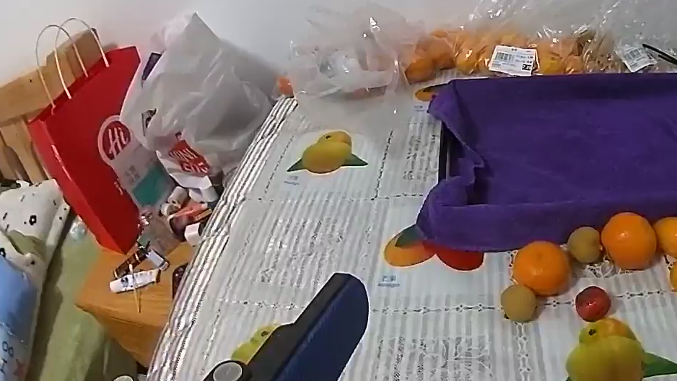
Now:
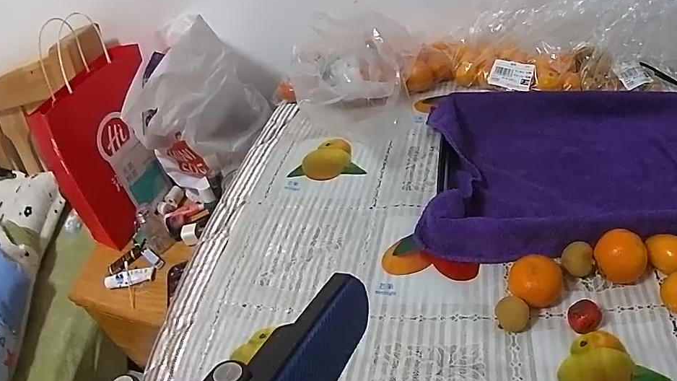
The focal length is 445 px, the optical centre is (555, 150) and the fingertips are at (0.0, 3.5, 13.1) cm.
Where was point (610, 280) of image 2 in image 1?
[619, 265]
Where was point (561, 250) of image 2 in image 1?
[567, 236]
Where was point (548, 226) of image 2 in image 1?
[553, 211]
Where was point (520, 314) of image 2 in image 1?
[527, 303]
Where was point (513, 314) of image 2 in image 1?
[519, 303]
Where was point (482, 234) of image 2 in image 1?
[486, 221]
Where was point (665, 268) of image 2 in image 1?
[675, 252]
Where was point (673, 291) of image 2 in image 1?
out of view
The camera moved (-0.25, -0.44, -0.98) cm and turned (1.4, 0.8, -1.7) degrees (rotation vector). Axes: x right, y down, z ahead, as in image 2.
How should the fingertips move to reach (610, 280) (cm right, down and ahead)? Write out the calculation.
Match in image 1: (619, 265)
Lens distortion: small
Corrected for the turn = (619, 265) rotated by (-1.4, -0.8, 1.7) degrees = (609, 278)
Shift in y = 278 - 280 = -2 px, too small to triangulate
Depth by eye ~ 33.6 cm
Right of the camera ~ 4.4 cm
Down from the camera ~ 10.1 cm
Offset = (right, down, depth) - fingertips = (4.4, 10.1, 33.6) - (0.0, 3.5, 13.1) = (4.4, 6.6, 20.5) cm
Between the fingers? no
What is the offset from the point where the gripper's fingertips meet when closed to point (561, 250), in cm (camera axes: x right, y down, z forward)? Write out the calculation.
Match in image 1: (567, 236)
Lens distortion: small
Corrected for the turn = (567, 236) rotated by (-1.4, -0.8, 1.7) degrees = (558, 248)
Shift in x = 558 - 561 = -3 px, too small to triangulate
Depth by eye ~ 35.7 cm
Right of the camera = (x - centre x) * depth / focal length = (561 - 555) * 35.7 / 445 = 0.5 cm
Down from the camera = (y - centre y) * depth / focal length = (250 - 150) * 35.7 / 445 = 8.0 cm
Offset = (right, down, depth) - fingertips = (0.5, 8.0, 35.7) - (0.0, 3.5, 13.1) = (0.5, 4.5, 22.6) cm
Between the fingers? no
